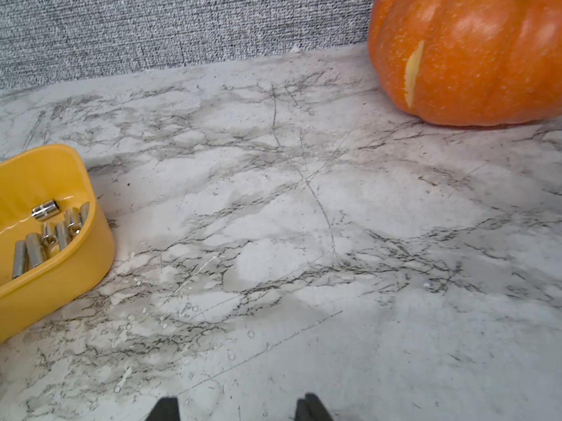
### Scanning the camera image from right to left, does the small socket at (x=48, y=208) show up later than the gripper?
yes

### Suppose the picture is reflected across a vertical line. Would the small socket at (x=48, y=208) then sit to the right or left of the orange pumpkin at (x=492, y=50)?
right

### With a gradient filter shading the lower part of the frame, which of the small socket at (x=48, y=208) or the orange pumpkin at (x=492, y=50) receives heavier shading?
the small socket

